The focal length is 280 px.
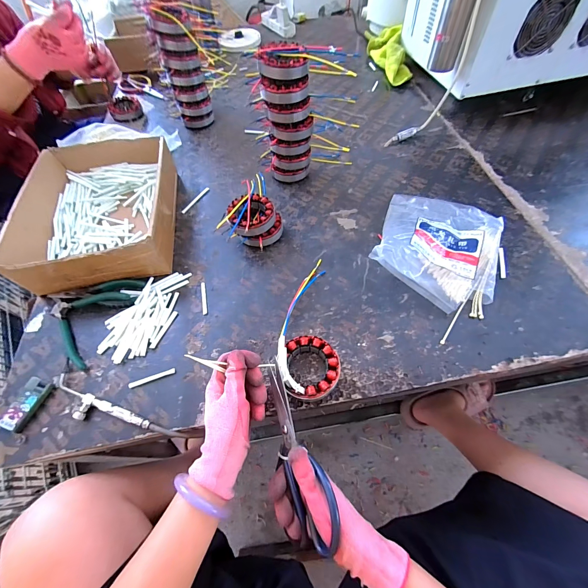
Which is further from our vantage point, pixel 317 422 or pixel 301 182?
pixel 317 422

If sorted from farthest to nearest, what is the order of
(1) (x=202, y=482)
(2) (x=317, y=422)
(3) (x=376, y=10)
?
1. (3) (x=376, y=10)
2. (2) (x=317, y=422)
3. (1) (x=202, y=482)

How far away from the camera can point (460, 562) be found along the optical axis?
0.368m

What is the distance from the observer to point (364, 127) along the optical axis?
2.418 ft

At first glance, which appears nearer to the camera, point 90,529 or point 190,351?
point 90,529

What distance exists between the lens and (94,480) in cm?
35.5

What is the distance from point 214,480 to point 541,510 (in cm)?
44.7

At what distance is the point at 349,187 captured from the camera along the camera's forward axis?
617mm

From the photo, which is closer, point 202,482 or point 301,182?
point 202,482

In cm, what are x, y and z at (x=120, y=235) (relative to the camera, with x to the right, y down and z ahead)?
(-33.7, -11.5, 54.6)

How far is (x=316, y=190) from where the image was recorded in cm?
61.8

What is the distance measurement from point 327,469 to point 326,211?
2.392 ft

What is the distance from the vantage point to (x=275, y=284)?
491mm

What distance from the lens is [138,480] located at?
0.391 meters

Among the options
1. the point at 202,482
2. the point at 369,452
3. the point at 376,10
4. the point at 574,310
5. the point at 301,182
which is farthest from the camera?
the point at 376,10

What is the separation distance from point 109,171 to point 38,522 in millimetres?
618

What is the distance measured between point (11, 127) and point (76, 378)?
1.929 ft

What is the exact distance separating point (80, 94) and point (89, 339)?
132.2cm

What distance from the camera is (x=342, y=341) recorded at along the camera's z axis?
1.407 feet

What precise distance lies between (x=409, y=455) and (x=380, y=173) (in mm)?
778

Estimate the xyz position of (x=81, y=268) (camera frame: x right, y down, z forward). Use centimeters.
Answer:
(-33.5, -4.1, 44.3)

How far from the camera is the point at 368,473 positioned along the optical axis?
31.47 inches

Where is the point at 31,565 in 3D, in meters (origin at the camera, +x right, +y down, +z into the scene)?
(-0.261, 0.269, 0.279)
